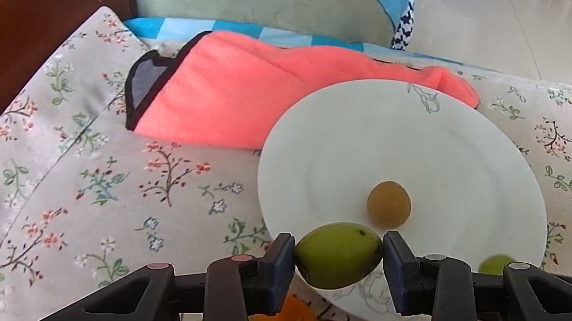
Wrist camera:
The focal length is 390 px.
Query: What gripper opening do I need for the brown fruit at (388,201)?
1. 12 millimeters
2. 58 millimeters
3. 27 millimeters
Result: 3. 27 millimeters
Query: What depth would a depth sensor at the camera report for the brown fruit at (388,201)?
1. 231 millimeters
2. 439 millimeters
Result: 1. 231 millimeters
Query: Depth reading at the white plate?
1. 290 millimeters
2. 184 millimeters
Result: 1. 290 millimeters
